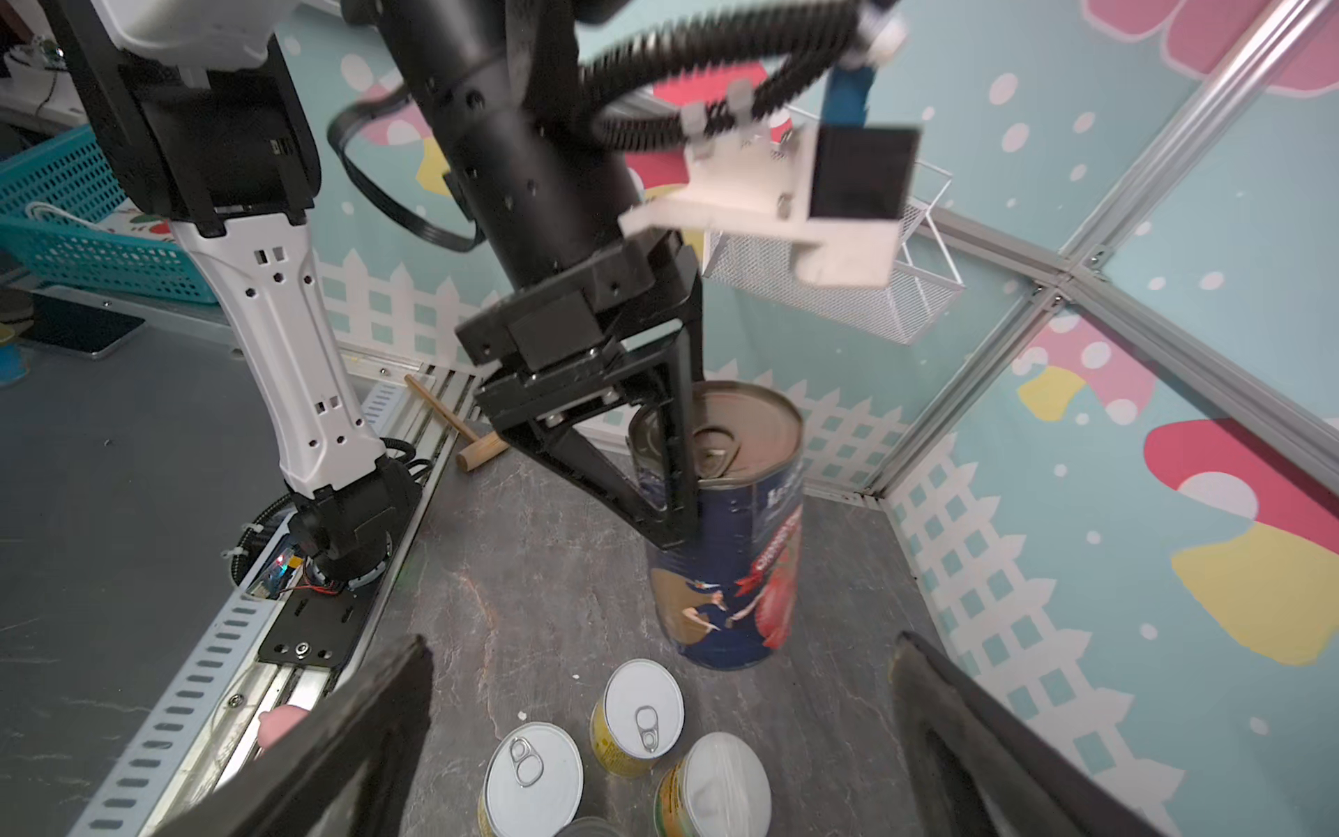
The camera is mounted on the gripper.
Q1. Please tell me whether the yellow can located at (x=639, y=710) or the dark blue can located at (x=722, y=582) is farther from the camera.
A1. The more distant is the yellow can.

